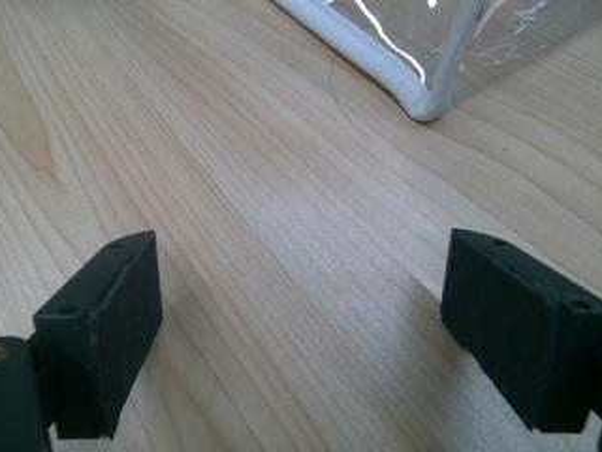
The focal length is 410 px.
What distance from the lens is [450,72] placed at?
0.126 m

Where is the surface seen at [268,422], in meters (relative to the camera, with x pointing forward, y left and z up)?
(0.091, 0.008, -0.044)

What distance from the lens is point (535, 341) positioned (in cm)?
6.7

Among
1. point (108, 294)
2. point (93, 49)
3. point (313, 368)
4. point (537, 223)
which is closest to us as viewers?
point (108, 294)

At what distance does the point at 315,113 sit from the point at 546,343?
98 mm

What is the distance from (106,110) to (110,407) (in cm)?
10.6

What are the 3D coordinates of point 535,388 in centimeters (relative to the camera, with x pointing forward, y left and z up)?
(6.7, -3.6, -2.5)

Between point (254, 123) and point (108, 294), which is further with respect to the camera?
point (254, 123)

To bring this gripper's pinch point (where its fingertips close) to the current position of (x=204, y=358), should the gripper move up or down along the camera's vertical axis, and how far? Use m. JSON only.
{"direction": "down", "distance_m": 0.025}

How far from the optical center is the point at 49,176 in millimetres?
119

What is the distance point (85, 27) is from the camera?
15.5 cm

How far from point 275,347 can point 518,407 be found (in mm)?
51

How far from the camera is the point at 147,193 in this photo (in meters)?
0.119

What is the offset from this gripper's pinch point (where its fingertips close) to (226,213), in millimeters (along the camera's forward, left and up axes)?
(5, 21, 10)

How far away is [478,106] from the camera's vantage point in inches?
5.74

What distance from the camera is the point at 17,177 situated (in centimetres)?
11.8

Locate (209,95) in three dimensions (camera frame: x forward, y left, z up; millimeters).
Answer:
(140, 32, 46)

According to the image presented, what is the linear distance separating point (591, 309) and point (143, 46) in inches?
6.21

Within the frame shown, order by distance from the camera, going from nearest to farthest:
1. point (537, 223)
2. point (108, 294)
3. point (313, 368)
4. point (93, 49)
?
1. point (108, 294)
2. point (313, 368)
3. point (537, 223)
4. point (93, 49)

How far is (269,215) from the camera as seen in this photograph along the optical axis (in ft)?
0.387

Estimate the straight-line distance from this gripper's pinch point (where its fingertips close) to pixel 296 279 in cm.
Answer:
0.9

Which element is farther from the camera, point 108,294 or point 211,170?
point 211,170

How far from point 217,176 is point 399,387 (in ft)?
0.250

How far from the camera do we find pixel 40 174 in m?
0.119

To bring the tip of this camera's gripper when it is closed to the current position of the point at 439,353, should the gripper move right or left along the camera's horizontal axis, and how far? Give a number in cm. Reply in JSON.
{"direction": "right", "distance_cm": 3.4}

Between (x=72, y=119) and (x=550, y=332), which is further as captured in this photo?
(x=72, y=119)

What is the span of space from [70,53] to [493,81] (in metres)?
0.157
